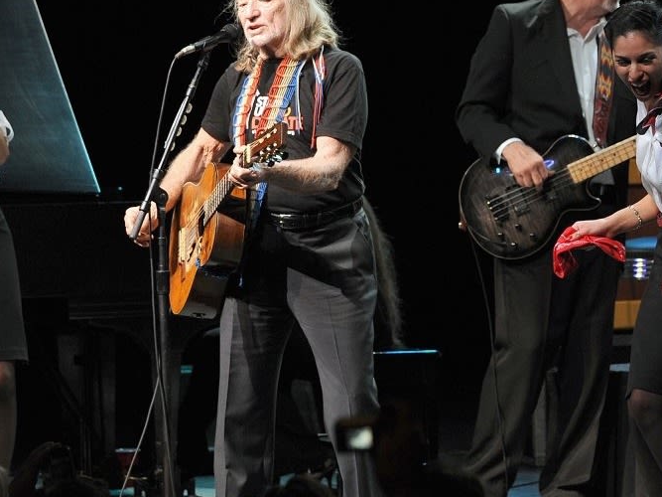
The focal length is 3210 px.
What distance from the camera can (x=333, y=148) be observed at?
10.0 metres

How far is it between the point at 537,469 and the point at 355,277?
18.1ft

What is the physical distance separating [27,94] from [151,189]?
4.31 m

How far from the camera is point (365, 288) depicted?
33.8 ft

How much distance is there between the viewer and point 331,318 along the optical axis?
33.3ft

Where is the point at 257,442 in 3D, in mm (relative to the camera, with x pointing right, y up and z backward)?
(-238, -629, -10411)

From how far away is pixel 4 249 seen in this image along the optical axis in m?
11.8

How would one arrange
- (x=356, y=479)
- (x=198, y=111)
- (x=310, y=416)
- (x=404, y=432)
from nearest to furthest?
(x=404, y=432) < (x=356, y=479) < (x=310, y=416) < (x=198, y=111)

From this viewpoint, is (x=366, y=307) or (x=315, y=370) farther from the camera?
(x=315, y=370)

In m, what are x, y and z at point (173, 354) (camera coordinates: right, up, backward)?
(-0.64, -0.43, -13.08)

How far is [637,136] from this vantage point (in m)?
9.34

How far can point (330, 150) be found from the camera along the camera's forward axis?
32.7 ft

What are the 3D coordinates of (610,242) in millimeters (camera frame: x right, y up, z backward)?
(888, 21, -10163)

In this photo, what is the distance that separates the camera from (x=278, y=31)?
10.4 meters

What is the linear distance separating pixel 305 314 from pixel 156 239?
3.49ft

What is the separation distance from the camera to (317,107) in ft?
33.6

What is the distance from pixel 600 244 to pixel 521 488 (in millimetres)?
4583

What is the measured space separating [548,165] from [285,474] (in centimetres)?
341

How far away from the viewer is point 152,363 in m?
15.2

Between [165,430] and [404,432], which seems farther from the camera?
[165,430]

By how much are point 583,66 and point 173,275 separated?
83.2 inches

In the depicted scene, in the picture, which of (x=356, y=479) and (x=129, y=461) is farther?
(x=129, y=461)

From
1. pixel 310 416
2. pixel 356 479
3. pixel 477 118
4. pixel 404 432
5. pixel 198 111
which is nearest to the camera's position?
pixel 404 432
